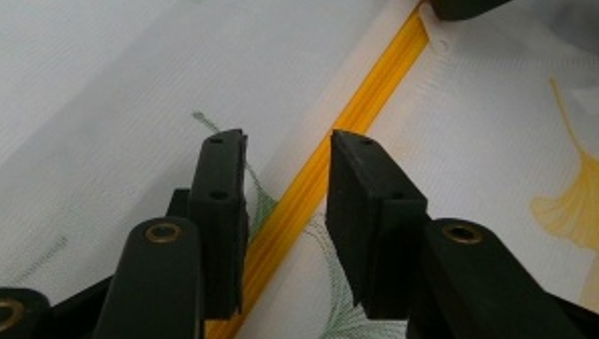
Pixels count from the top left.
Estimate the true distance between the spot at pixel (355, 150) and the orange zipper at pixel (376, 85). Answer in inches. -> 2.9 inches
